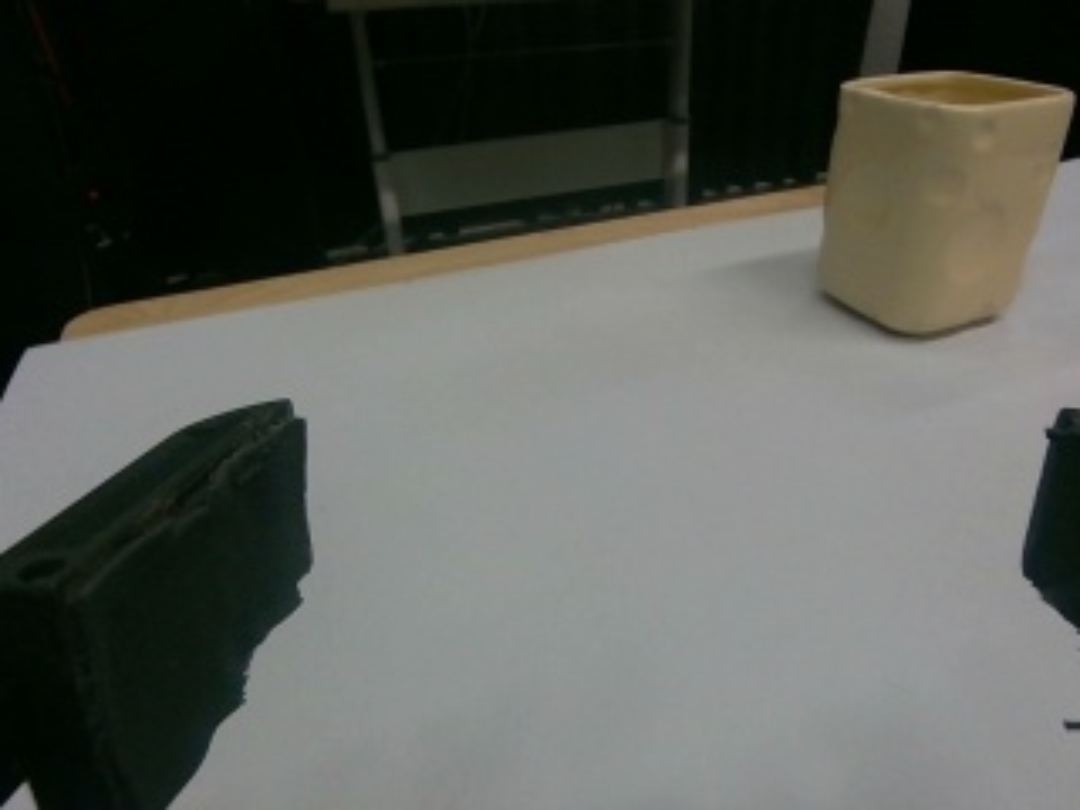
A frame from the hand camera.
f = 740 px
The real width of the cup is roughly 0.098m.
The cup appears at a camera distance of 0.312m.
